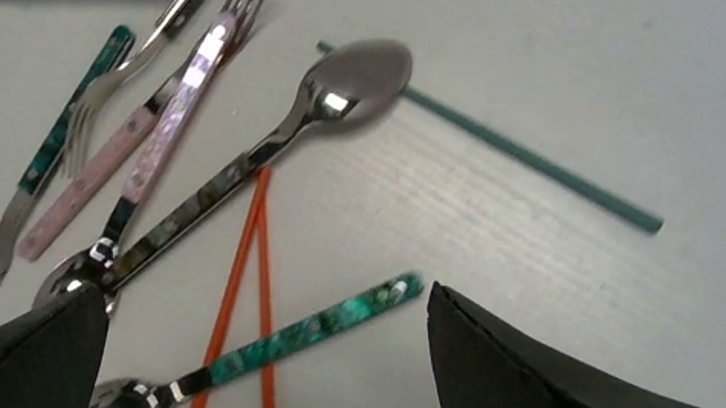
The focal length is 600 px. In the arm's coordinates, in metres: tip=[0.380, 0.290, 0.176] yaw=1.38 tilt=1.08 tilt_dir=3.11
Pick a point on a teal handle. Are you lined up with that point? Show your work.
Teal handle: pixel (373, 301)
Going straight down, the gripper lands at: (363, 320)
Gap right in the picture ≈ 0.005 m
Gap up in the picture ≈ 0.009 m
Picture right, in the arm's axes = (cos(yaw), sin(yaw)) = (cos(1.38), sin(1.38)) = (0.190, 0.982)
Picture up, in the arm's axes = (-sin(yaw), cos(yaw)) = (-0.982, 0.190)
Move = gap right * picture right + gap up * picture up = 0.005 * (0.190, 0.982) + 0.009 * (-0.982, 0.190) = (-0.008, 0.007) m
Goal = tip + move = (0.380, 0.290) + (-0.008, 0.007) = (0.372, 0.297) m
Distance to move = sqrt((-0.008)^2 + 0.007^2) = 0.011 m
Lined up (within 0.02 m)? 0.011 < 0.02, so yes
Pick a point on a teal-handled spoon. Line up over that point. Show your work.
Teal-handled spoon: pixel (129, 407)
Going straight down, the gripper lands at: (363, 320)
Gap right in the picture ≈ -0.123 m
Gap up in the picture ≈ -0.045 m
Picture right, in the arm's axes = (cos(yaw), sin(yaw)) = (cos(1.38), sin(1.38)) = (0.190, 0.982)
Picture up, in the arm's axes = (-sin(yaw), cos(yaw)) = (-0.982, 0.190)
Move = gap right * picture right + gap up * picture up = -0.123 * (0.190, 0.982) + (-0.045) * (-0.982, 0.190) = (0.021, -0.129) m
Goal = tip + move = (0.380, 0.290) + (0.021, -0.129) = (0.401, 0.161) m
Distance to move = sqrt(0.021^2 + (-0.129)^2) = 0.131 m
Lined up before the move (within 0.02 m)? 0.131 >= 0.02, so no
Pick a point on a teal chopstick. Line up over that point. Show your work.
Teal chopstick: pixel (573, 182)
Going straight down, the gripper lands at: (363, 320)
Gap right in the picture ≈ 0.098 m
Gap up in the picture ≈ 0.065 m
Picture right, in the arm's axes = (cos(yaw), sin(yaw)) = (cos(1.38), sin(1.38)) = (0.190, 0.982)
Picture up, in the arm's axes = (-sin(yaw), cos(yaw)) = (-0.982, 0.190)
Move = gap right * picture right + gap up * picture up = 0.098 * (0.190, 0.982) + 0.065 * (-0.982, 0.190) = (-0.045, 0.109) m
Goal = tip + move = (0.380, 0.290) + (-0.045, 0.109) = (0.335, 0.399) m
Distance to move = sqrt((-0.045)^2 + 0.109^2) = 0.118 m
Lined up before the move (within 0.02 m)? 0.118 >= 0.02, so no
